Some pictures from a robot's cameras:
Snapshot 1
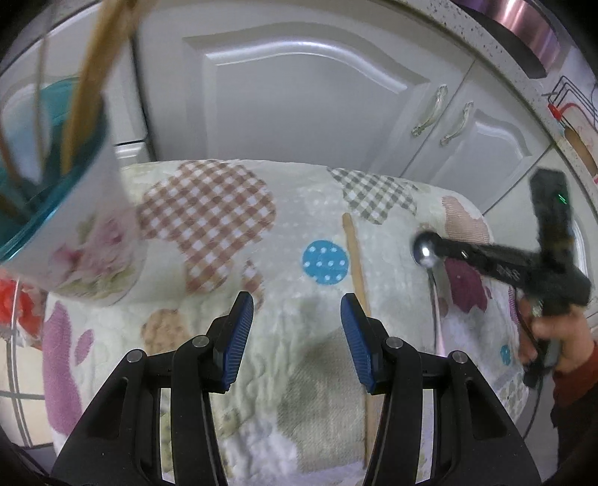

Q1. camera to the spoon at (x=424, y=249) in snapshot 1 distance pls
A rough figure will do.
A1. Approximately 8 in

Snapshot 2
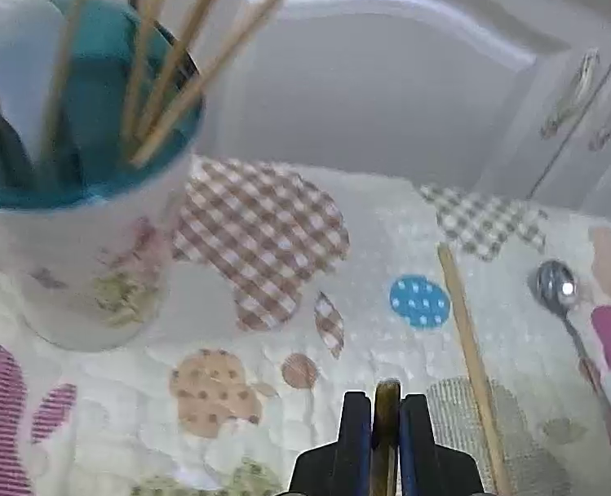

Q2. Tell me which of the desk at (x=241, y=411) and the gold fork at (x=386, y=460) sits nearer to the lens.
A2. The gold fork

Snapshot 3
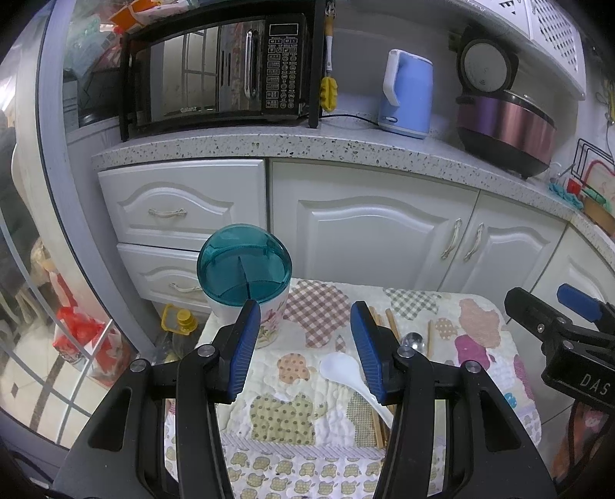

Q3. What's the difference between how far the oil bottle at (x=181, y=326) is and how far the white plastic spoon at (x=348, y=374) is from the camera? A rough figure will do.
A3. Approximately 10 in

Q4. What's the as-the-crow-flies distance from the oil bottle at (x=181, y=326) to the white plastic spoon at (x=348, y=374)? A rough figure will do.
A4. Approximately 18 in

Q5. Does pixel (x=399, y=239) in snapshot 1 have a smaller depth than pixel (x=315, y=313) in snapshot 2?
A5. Yep

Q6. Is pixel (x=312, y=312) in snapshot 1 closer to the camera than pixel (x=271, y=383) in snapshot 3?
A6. Yep

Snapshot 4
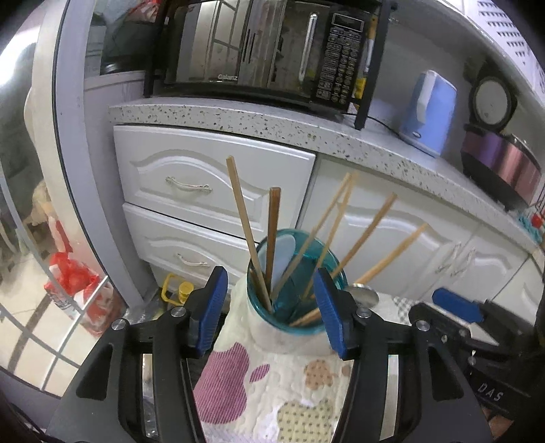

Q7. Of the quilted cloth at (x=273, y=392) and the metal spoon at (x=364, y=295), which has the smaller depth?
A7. The metal spoon

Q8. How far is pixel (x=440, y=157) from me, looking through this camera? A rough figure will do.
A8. Approximately 22 in

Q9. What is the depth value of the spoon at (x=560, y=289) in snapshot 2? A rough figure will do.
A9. Approximately 13 in

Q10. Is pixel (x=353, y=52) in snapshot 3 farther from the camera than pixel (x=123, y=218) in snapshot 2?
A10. Yep

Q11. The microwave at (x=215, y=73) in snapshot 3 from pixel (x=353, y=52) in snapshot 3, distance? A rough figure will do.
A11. Approximately 20 in

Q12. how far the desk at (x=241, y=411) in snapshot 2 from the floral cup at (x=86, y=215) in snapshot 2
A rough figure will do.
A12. Approximately 5 in

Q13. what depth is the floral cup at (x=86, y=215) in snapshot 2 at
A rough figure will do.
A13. Approximately 7 in

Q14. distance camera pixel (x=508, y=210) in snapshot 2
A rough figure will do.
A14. Approximately 16 in

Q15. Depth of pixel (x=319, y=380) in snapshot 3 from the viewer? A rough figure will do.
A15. Approximately 11 in

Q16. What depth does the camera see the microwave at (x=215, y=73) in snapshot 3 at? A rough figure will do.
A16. Approximately 15 in

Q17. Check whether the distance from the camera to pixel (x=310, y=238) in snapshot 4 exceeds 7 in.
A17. Yep

